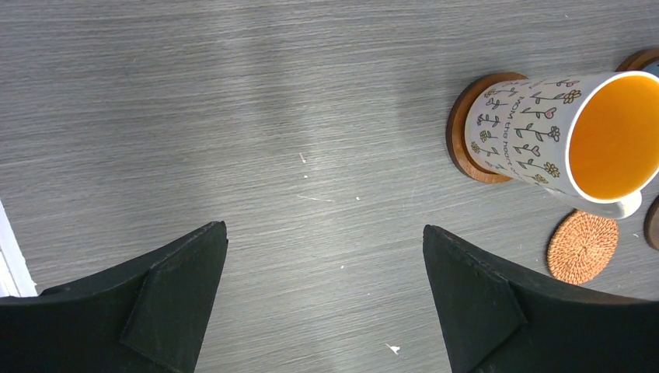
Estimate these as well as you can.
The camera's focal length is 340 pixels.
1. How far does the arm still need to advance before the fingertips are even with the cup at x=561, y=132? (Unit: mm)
83
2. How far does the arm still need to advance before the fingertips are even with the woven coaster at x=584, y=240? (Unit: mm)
124
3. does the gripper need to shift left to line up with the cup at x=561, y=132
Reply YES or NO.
NO.
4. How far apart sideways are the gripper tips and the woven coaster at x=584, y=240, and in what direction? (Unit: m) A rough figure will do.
right: 0.31
